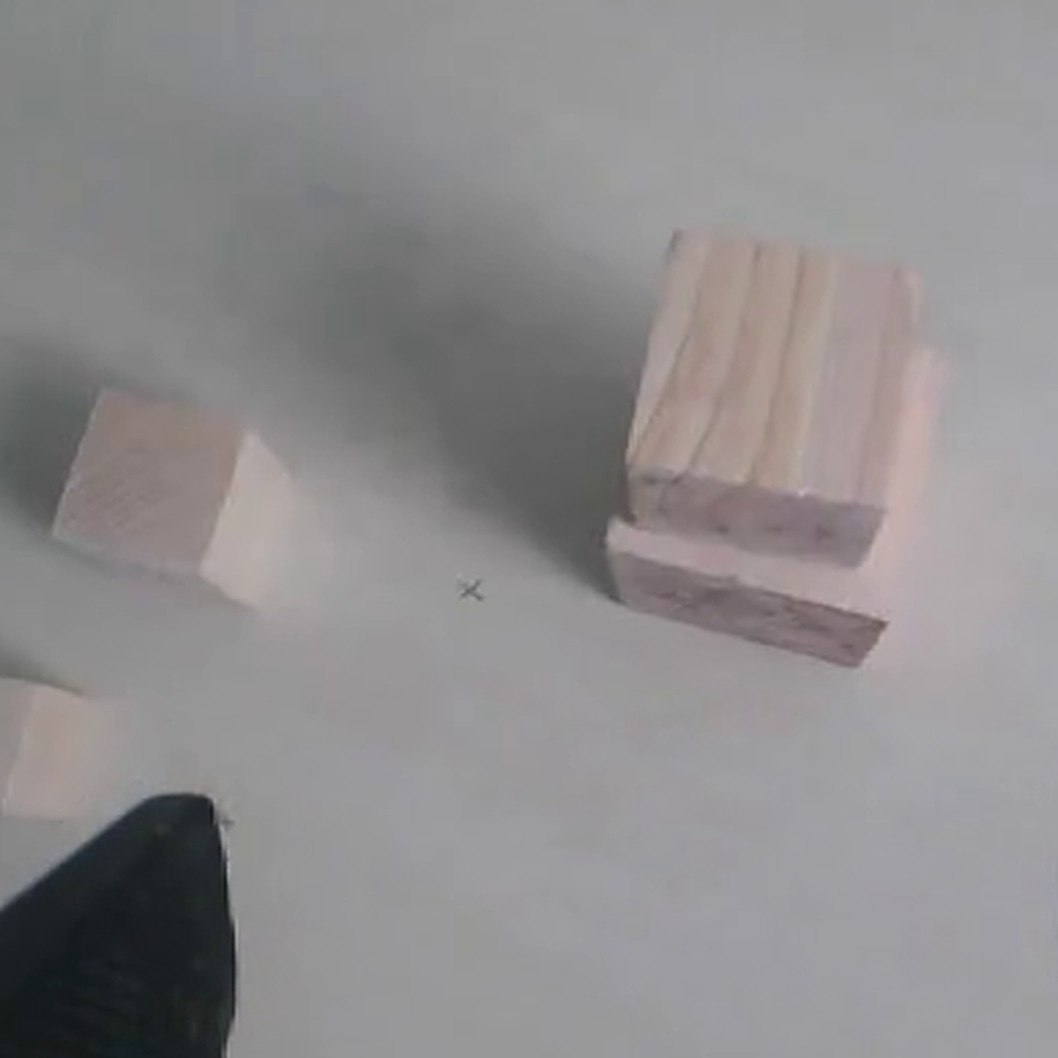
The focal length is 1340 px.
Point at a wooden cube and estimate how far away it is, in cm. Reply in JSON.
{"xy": [783, 345], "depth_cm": 30.7}
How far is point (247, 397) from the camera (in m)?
0.46
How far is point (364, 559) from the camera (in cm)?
44.4
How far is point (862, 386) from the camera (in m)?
0.30
